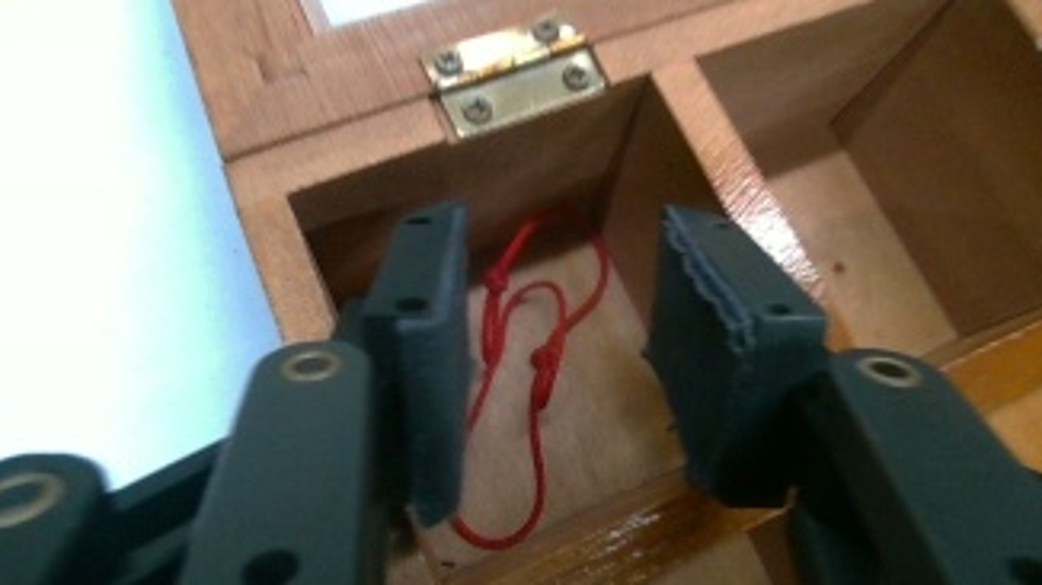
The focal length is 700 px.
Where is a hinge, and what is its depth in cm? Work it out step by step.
Position in the image: (513, 75)
Opposite edges: (438, 99), (589, 48)
Span in pixels = sqrt((589 - 438)^2 + (99 - 48)^2) = 159 px
Actual span ≈ 2.5 cm
Depth = focal length * actual span / span in pixels = 700 * 2.5 / 159 = 11.0 cm
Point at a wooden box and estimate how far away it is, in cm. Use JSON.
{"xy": [912, 100], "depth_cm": 13.9}
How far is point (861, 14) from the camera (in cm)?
11.5
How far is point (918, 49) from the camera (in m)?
0.133
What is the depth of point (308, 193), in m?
0.094
